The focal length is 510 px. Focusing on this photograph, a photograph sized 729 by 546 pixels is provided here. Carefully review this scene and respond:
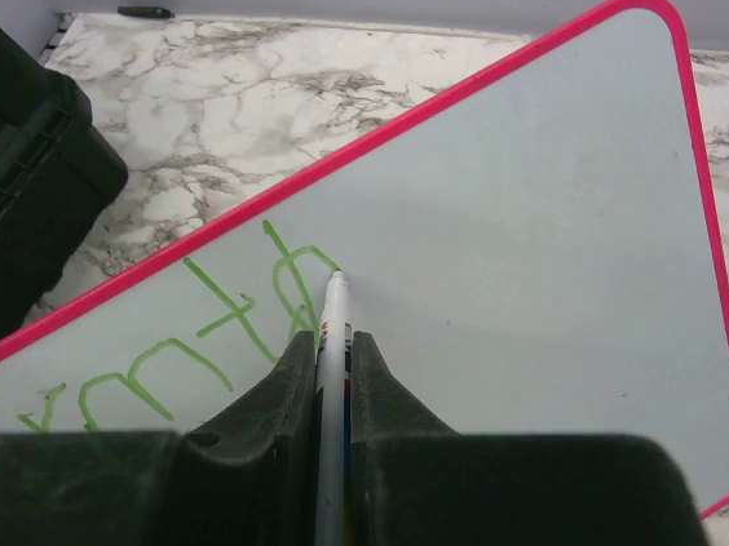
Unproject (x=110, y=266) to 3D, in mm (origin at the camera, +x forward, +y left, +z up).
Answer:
(481, 243, 6)

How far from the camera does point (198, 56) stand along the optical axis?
58.2cm

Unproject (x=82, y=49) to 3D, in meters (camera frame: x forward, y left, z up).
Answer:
(0.625, 0.352, 0.279)

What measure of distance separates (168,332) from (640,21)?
0.206 meters

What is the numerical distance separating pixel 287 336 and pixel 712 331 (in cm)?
21.2

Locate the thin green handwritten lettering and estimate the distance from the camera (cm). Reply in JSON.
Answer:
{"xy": [220, 322], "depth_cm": 18.7}

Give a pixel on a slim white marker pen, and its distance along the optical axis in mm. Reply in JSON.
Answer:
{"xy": [332, 313], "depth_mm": 159}

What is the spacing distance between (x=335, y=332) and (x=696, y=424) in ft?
0.783

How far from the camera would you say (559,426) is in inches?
9.72

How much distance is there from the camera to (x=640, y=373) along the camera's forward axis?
0.819 feet

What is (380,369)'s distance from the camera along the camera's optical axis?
0.370 feet

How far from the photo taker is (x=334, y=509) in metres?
0.090

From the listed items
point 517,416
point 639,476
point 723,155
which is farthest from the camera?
point 723,155

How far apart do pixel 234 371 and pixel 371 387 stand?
0.108 m

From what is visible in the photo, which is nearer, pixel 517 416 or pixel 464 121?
pixel 464 121

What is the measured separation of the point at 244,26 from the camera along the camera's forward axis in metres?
0.589

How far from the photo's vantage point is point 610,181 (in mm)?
207

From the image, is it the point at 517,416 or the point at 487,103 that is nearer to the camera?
the point at 487,103

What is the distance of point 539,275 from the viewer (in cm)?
21.5
